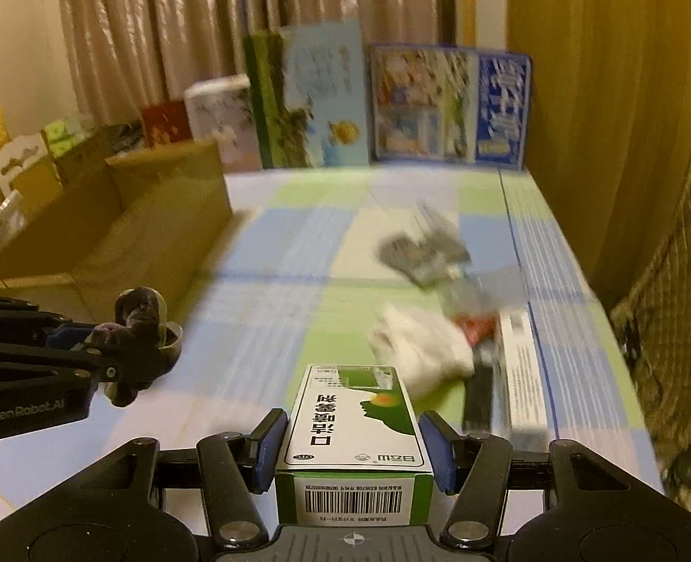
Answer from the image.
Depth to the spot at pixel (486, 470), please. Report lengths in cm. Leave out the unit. 7.5
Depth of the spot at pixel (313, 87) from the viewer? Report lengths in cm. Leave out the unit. 61.3
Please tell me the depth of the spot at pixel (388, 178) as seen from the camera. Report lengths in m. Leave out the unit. 0.657
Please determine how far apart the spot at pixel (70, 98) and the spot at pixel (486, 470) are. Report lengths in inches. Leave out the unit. 92.4
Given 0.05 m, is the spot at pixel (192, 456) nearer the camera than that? No.
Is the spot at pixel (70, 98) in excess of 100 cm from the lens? Yes.
